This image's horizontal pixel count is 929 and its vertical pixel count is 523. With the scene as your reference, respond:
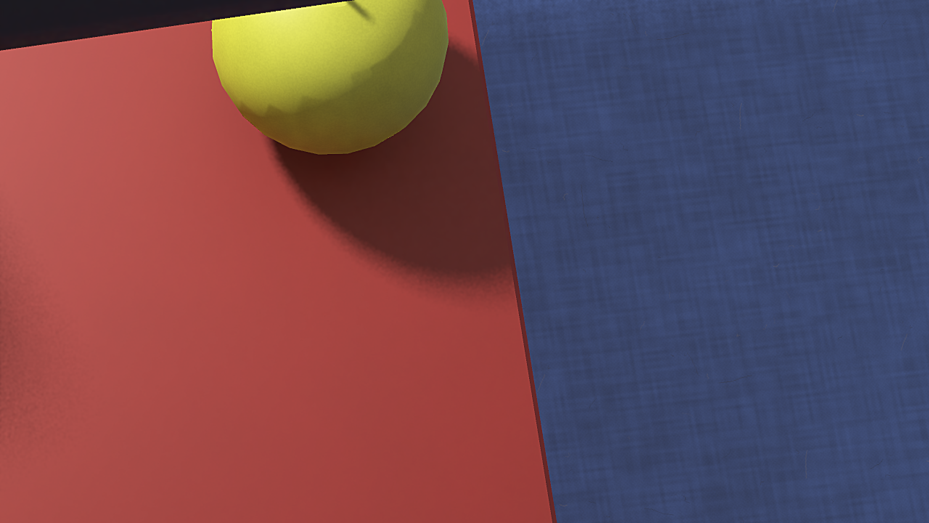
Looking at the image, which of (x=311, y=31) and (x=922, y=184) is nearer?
(x=311, y=31)

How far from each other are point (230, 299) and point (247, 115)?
2.62 inches

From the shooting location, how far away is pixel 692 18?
6.507ft

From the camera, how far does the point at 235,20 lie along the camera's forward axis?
1056 mm

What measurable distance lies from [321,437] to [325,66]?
13.2cm

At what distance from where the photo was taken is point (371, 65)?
1.047m

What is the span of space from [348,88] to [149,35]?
0.105 metres

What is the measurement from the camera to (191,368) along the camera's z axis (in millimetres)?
1078

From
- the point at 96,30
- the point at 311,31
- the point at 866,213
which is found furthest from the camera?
the point at 866,213

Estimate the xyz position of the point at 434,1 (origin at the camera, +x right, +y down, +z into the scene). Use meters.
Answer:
(-0.011, -0.091, 1.068)

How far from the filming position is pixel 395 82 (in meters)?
1.054

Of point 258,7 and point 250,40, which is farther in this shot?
point 250,40

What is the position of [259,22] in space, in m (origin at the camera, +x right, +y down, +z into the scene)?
(-0.070, -0.082, 1.049)

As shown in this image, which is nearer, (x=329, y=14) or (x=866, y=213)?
(x=329, y=14)

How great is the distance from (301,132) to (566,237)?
871 mm

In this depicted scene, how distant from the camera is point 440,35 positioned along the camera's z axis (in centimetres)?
106.9

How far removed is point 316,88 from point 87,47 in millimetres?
111

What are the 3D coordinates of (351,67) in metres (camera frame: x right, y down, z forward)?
(-0.039, -0.066, 1.046)

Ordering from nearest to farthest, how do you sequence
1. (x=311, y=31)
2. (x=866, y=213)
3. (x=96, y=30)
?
(x=96, y=30), (x=311, y=31), (x=866, y=213)

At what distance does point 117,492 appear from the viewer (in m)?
1.060

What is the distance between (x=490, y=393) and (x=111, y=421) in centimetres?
13.4

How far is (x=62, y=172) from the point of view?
109.7 cm

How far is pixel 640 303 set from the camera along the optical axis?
6.282 feet
